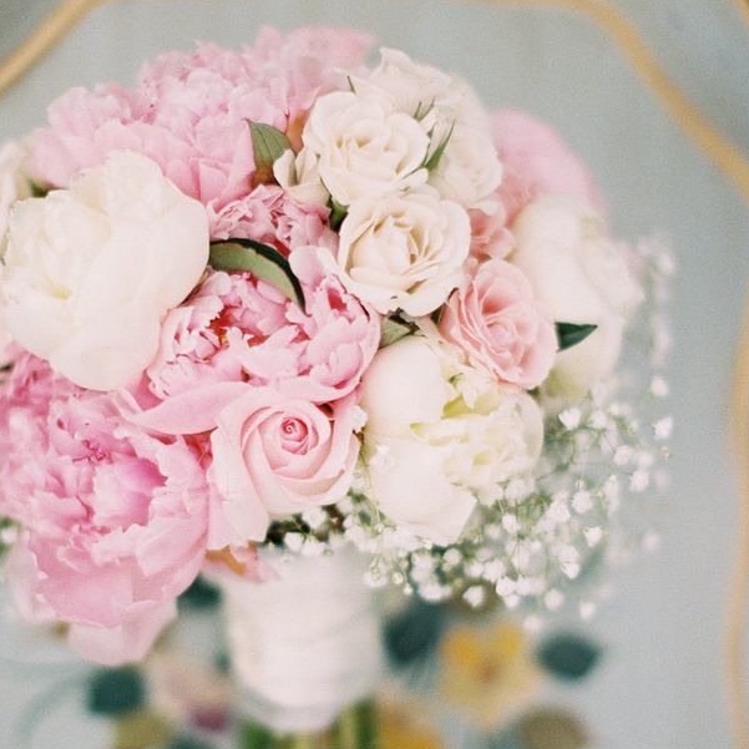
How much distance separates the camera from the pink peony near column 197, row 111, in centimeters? It's roughly 46.5 centimeters from the lens.
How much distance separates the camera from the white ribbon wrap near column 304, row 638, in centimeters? It's roughly 61.5 centimeters from the lens.
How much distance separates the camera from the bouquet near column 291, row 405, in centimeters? It's roughly 43.8 centimeters from the lens.
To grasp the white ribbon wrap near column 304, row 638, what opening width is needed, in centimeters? 7.1 centimeters
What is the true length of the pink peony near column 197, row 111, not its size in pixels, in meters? About 0.113 meters.
